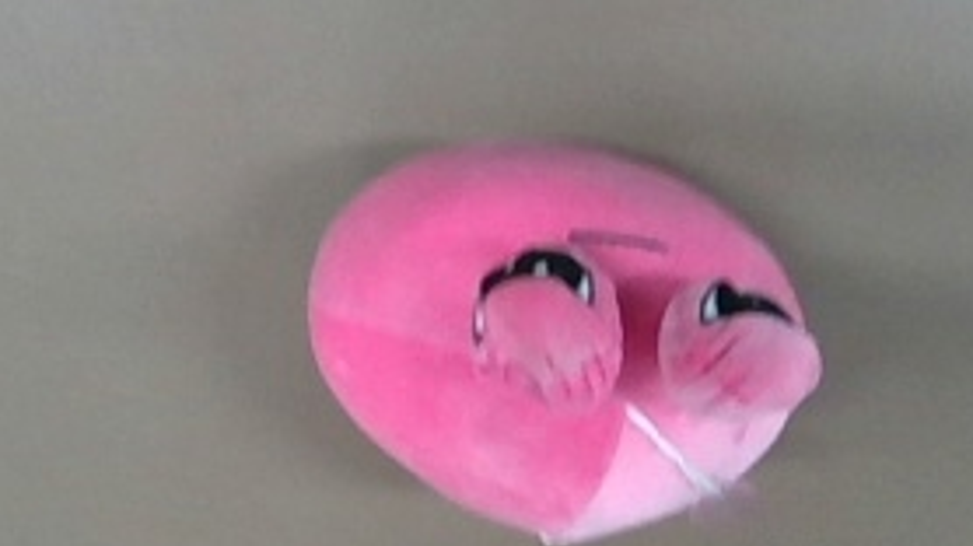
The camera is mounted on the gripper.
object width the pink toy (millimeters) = 172
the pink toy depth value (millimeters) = 410
